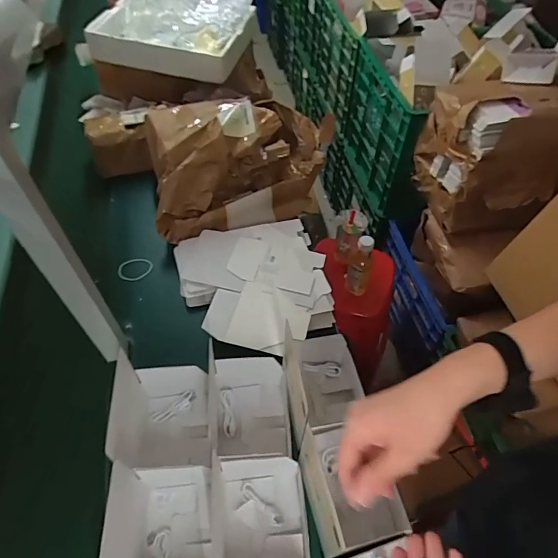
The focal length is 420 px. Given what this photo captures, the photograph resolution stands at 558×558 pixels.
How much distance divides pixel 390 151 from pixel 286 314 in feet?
2.831

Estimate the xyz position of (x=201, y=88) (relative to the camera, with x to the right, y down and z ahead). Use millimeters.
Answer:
(-228, -558, 1220)

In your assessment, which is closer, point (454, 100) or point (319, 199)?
point (454, 100)

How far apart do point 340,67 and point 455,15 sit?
460mm

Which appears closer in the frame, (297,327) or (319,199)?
(297,327)

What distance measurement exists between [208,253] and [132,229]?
0.243 metres

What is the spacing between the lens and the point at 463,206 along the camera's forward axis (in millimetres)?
1073

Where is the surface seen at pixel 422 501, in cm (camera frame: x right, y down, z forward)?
(18.9, 29.3, 54.7)

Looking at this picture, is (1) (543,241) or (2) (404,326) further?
(2) (404,326)

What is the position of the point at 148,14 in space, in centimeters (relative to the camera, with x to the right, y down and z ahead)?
(-36.2, -73.2, 115.3)

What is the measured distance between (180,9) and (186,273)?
795 mm

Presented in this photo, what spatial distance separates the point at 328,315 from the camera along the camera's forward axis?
83.0 cm

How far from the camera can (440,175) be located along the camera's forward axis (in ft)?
3.766

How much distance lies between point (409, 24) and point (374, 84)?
0.304 metres

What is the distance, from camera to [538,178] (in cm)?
103.8

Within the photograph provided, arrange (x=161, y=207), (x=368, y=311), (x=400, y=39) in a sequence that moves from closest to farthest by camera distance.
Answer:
(x=161, y=207) → (x=368, y=311) → (x=400, y=39)

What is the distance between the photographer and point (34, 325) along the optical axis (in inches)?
29.55

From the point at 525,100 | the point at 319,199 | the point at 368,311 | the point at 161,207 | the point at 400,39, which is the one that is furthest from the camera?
the point at 319,199

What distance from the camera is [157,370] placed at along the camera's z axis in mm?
654

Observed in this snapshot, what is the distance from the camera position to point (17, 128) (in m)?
1.248

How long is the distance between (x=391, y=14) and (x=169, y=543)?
1.631 m

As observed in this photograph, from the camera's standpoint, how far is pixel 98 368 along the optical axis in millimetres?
803

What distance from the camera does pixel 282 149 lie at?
3.362ft
